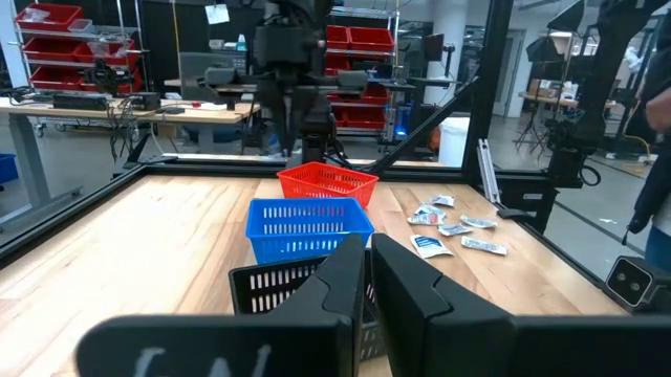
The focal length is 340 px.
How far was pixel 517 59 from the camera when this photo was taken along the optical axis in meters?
3.219

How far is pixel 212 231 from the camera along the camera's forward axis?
52.0 cm

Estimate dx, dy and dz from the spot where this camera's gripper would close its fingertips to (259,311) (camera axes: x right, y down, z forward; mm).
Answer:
(-87, 97, 219)

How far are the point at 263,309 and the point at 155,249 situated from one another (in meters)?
0.225

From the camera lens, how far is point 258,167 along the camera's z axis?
0.798 meters

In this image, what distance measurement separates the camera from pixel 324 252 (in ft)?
1.349

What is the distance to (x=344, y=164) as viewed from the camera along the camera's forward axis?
0.751 meters

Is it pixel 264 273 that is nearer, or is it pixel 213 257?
pixel 264 273

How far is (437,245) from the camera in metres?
0.499

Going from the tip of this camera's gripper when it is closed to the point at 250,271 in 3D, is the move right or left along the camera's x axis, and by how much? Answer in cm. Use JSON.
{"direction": "left", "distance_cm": 9.3}

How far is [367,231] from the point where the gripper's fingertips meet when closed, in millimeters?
313

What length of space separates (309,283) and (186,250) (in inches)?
17.74

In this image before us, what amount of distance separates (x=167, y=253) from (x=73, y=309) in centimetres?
12.2

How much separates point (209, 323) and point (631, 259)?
0.491 m

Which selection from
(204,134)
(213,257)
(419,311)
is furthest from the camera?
(204,134)

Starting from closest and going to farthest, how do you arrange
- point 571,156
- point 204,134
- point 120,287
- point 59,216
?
1. point 120,287
2. point 59,216
3. point 571,156
4. point 204,134

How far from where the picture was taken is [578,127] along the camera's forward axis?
25.56 inches

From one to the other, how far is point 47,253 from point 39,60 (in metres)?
3.077

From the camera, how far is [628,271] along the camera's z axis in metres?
0.379

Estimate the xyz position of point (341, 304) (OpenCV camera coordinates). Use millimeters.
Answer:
(1, 21, 62)

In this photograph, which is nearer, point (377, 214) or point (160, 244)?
point (160, 244)

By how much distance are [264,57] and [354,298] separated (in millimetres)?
325

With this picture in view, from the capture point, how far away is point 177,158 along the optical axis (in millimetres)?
822

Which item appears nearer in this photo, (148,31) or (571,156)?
(571,156)

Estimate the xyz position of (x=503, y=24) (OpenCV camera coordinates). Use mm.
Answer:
(326, -330, 664)

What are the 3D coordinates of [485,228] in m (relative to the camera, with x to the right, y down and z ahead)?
(0.249, 0.063, 0.571)

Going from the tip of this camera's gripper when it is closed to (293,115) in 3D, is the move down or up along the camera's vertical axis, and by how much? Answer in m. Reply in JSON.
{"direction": "up", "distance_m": 0.107}
